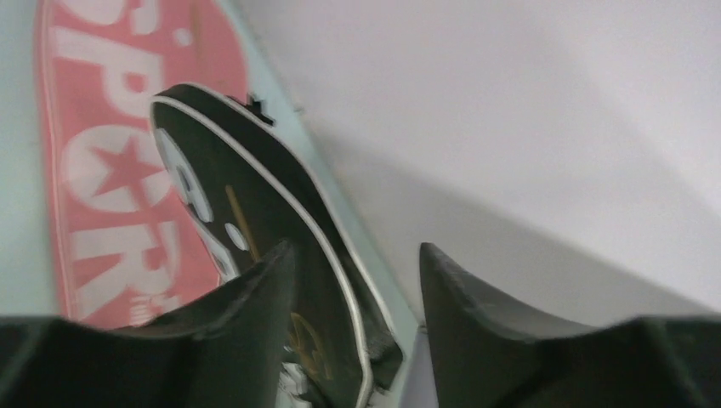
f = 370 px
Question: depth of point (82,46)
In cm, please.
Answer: Approximately 34.9 centimeters.

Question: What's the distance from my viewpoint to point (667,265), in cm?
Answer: About 67.1 centimeters.

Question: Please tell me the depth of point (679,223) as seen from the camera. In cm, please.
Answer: Roughly 59.5 centimeters.

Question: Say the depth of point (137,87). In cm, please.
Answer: I'd say 39.3 centimeters.

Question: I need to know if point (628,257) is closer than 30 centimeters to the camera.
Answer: No

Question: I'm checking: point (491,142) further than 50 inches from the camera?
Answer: No

